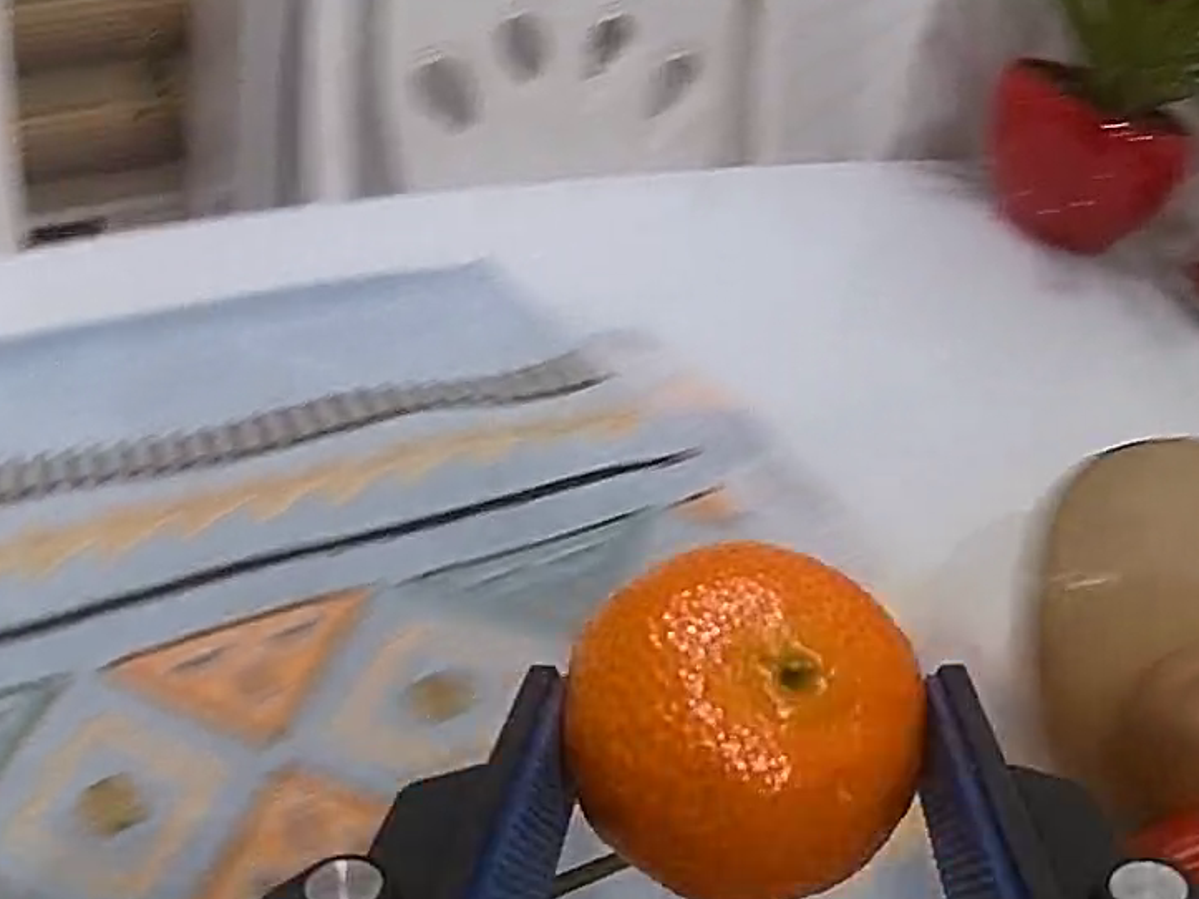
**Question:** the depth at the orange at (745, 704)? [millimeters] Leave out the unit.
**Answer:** 103

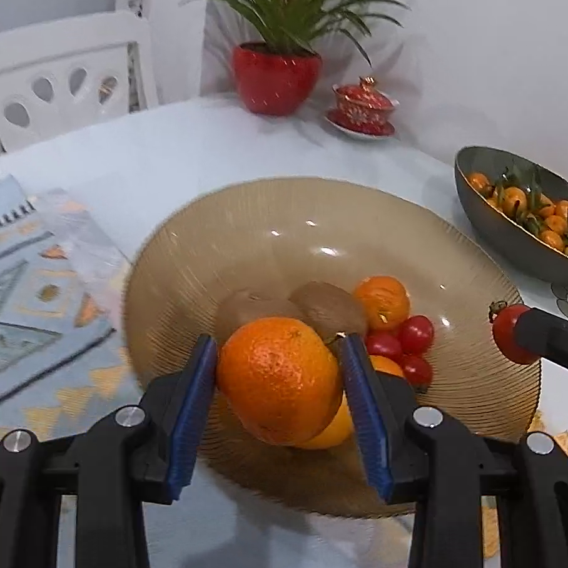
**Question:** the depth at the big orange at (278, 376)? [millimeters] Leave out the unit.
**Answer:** 106

